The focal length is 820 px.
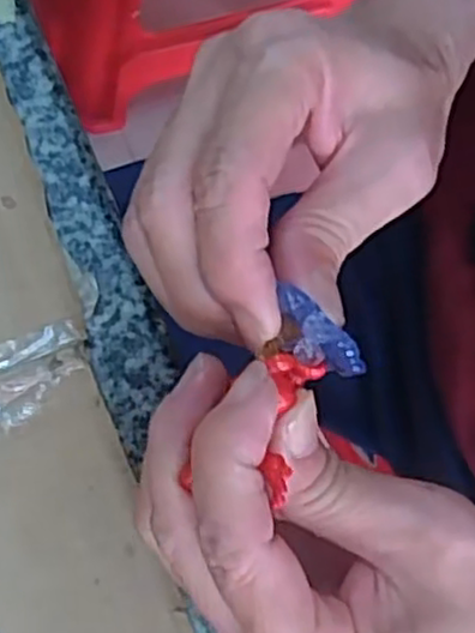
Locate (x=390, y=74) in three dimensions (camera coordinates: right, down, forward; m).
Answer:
(0.038, -0.063, 0.219)

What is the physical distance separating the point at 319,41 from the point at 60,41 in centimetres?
71.3

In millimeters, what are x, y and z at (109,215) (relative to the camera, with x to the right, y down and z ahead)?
(-43, -34, 270)

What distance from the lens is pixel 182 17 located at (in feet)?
4.137

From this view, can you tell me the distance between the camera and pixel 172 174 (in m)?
0.198

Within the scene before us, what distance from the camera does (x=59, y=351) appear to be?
9.78 inches

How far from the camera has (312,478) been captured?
0.651 feet

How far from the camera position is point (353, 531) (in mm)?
201

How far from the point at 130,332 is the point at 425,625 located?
0.398 feet

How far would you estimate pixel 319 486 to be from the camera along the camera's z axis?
19.9cm

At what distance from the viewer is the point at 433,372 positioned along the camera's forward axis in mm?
371

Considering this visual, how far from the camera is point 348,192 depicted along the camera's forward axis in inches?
8.49

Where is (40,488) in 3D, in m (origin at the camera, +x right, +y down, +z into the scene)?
(-0.060, 0.052, 0.242)

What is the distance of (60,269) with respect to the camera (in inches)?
10.06
